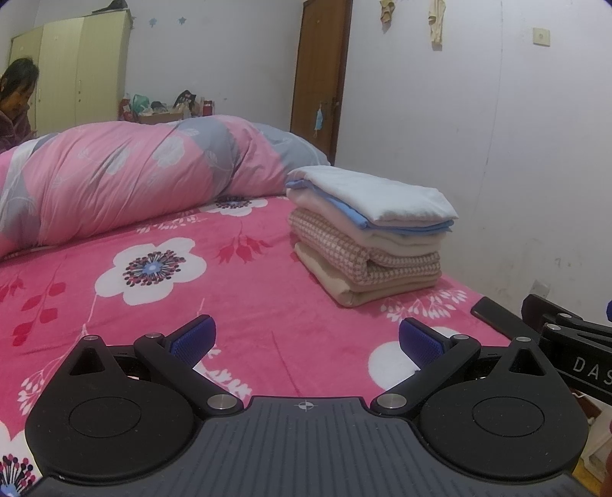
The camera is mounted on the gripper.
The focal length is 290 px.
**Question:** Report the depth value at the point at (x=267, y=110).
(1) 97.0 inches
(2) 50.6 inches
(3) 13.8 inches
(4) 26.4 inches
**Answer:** 1

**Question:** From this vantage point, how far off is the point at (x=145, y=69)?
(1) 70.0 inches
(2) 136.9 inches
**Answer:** 1

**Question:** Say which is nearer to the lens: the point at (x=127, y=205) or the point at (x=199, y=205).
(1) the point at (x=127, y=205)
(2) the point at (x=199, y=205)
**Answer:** 1

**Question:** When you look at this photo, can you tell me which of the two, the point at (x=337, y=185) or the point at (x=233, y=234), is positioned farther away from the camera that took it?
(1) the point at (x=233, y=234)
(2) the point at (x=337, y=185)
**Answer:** 1

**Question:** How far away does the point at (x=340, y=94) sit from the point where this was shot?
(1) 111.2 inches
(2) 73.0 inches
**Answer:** 2

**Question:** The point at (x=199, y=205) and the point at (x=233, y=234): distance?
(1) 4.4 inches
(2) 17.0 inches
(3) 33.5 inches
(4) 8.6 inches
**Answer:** 4

